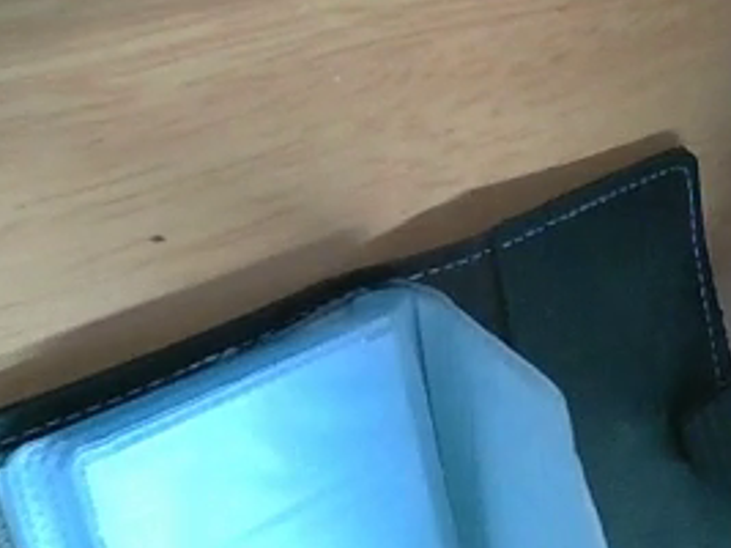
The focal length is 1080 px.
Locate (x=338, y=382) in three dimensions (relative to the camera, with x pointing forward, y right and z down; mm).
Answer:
(164, -4, 16)

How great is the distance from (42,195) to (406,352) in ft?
0.195

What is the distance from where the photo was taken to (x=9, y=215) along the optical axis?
148 mm

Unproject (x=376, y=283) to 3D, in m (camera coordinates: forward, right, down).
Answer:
(0.178, 0.002, 0.002)

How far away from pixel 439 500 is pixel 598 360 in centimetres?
4.8

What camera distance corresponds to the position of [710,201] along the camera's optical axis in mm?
225

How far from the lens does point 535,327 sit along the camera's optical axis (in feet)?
0.646

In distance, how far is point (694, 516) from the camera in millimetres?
220

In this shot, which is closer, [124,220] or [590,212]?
[124,220]

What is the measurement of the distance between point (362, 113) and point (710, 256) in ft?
0.310

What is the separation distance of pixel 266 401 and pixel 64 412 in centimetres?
2.8

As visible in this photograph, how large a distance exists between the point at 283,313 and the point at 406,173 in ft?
0.106

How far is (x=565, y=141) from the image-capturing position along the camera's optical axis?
0.200 metres

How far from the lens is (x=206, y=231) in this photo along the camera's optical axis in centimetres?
16.4

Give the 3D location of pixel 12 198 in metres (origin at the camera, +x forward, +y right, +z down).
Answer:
(0.148, -0.047, -0.010)

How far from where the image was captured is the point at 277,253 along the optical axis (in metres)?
0.171

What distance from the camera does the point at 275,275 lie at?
0.561ft

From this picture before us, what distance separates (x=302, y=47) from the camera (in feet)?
0.549

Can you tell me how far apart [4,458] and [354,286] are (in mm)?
60
